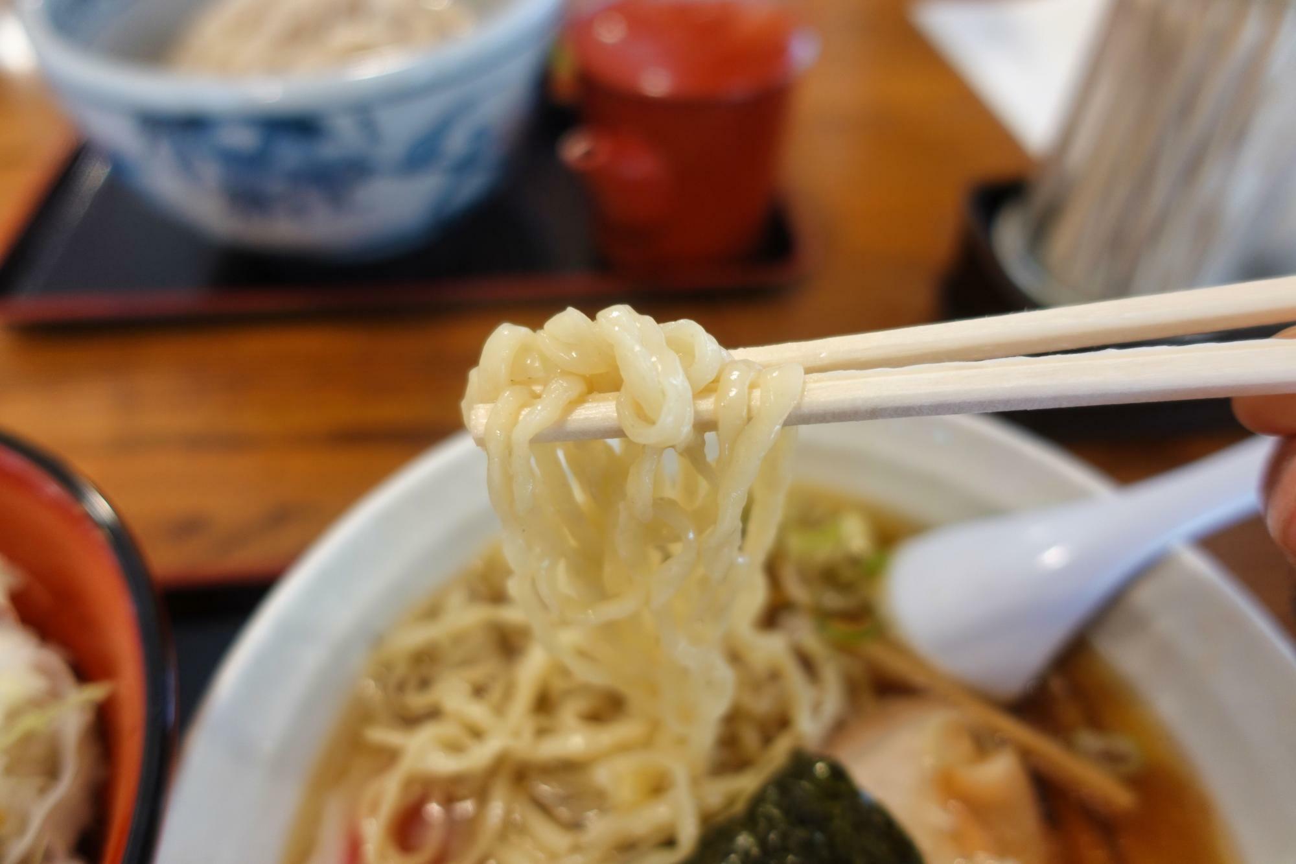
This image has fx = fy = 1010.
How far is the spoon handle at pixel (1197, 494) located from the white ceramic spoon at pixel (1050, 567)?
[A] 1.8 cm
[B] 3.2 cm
B
